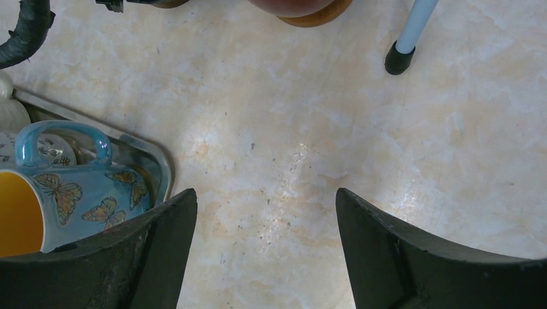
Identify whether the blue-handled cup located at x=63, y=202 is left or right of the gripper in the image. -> Left, judging by the image.
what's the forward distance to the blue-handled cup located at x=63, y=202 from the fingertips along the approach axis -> Something like 3.2cm.
